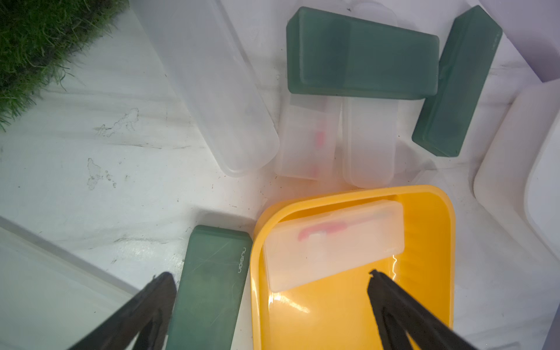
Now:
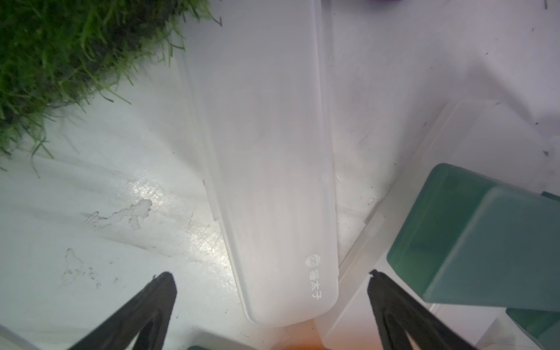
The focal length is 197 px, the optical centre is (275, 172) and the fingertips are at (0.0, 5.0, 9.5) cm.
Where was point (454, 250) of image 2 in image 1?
[302, 48]
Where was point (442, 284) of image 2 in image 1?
[308, 72]
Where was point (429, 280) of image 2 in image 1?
[298, 68]
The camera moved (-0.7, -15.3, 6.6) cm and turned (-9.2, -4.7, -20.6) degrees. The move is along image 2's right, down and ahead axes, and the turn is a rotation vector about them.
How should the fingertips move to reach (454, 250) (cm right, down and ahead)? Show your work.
In image 1: (302, 48)
Lens distortion: small, but non-square pixels can throw off triangulation
Depth ~ 9.7 cm
Right of the camera ~ 8.8 cm
Down from the camera ~ 3.6 cm
Offset = (right, down, depth) - fingertips = (8.8, 3.6, 9.7) - (0.0, 5.0, 9.5) = (8.8, -1.4, 0.2) cm
Between the fingers? no
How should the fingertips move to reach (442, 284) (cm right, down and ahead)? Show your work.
In image 1: (308, 72)
Lens distortion: small, but non-square pixels can throw off triangulation
Depth ~ 10.3 cm
Right of the camera ~ 8.8 cm
Down from the camera ~ 5.5 cm
Offset = (right, down, depth) - fingertips = (8.8, 5.5, 10.3) - (0.0, 5.0, 9.5) = (8.8, 0.5, 0.8) cm
Between the fingers? no
